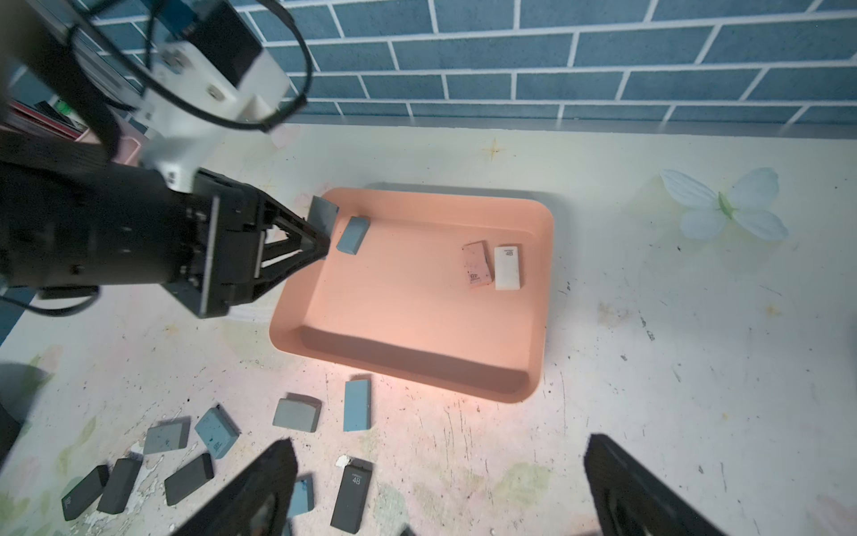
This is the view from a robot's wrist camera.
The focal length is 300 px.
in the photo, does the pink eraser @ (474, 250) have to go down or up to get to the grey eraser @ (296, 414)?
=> down
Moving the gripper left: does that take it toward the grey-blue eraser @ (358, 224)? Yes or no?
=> yes
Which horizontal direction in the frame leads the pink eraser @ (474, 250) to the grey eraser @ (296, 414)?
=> left
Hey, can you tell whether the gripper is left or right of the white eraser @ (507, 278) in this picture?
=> left
